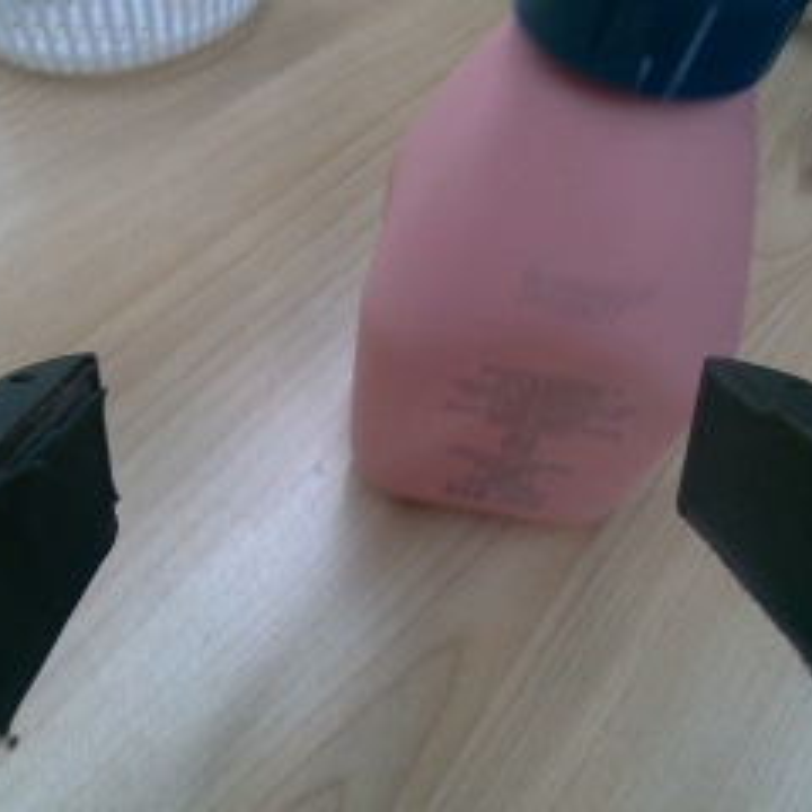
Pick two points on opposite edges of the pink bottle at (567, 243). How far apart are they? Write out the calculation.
Physical size ≈ 6.0 cm
Opposite edges: (386, 210), (746, 276)
Size in the image = √((746 − 386)² + (276 − 210)²) = 366 px
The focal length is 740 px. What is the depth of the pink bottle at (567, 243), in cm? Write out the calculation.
Depth = focal length × physical size ÷ size in the image = 740 × 6.0 ÷ 366 = 12.1 cm
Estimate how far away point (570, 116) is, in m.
0.101
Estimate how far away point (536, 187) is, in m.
0.107
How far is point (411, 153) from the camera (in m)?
0.128
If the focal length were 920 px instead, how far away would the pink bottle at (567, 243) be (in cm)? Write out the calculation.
Depth = focal length × physical size ÷ size in the image = 920 × 6.0 ÷ 366 = 15.1 cm
